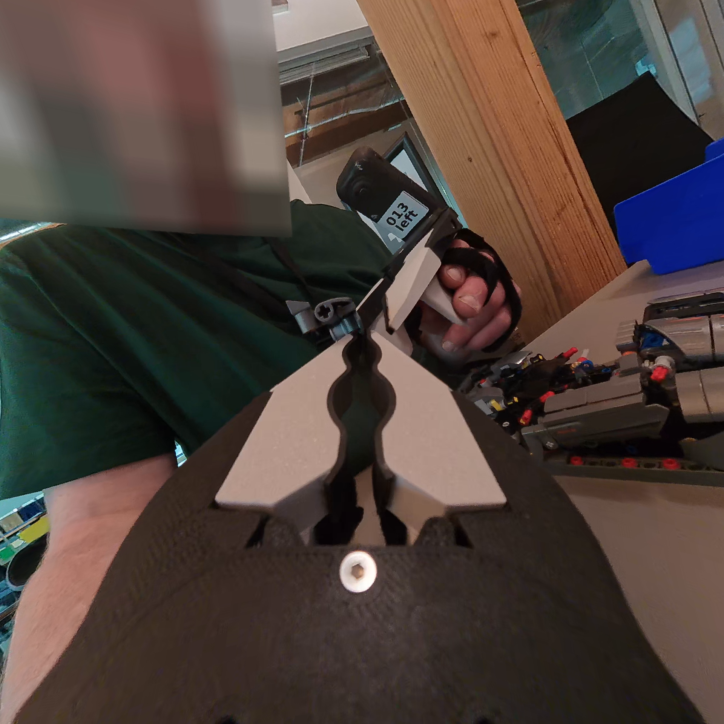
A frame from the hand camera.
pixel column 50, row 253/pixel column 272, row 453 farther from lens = Pixel column 50, row 253.
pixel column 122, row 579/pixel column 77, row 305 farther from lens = Pixel column 77, row 305.
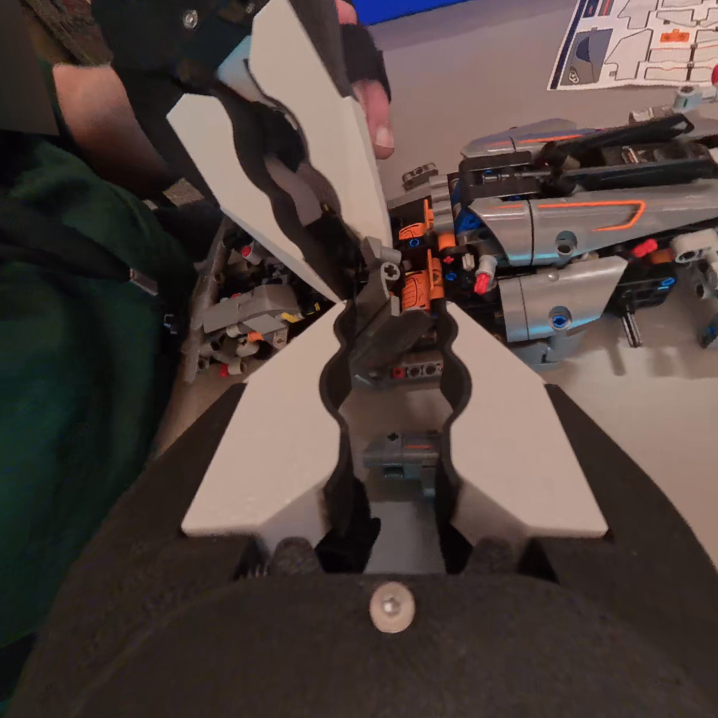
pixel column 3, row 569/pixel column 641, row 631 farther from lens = Pixel column 3, row 569.
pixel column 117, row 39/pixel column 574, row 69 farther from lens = Pixel column 574, row 69.
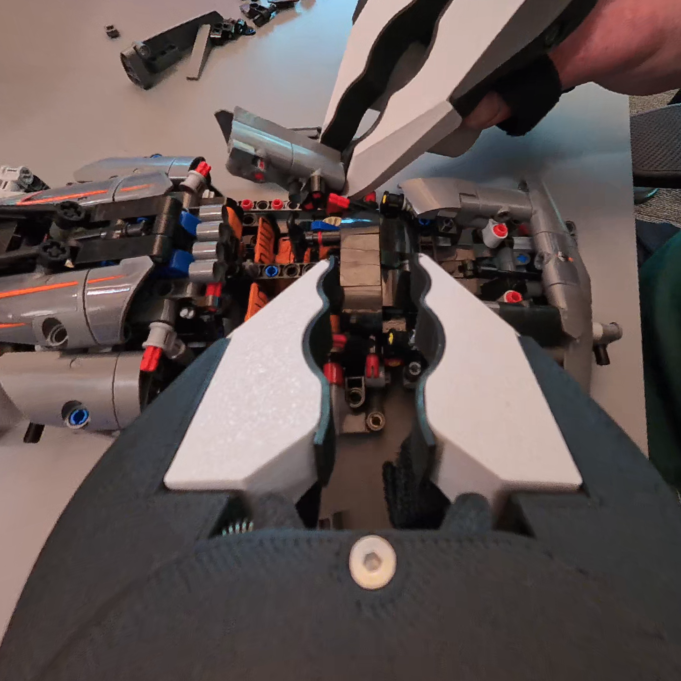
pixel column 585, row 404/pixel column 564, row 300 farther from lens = Pixel column 564, row 300.
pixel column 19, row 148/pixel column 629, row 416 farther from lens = Pixel column 19, row 148.
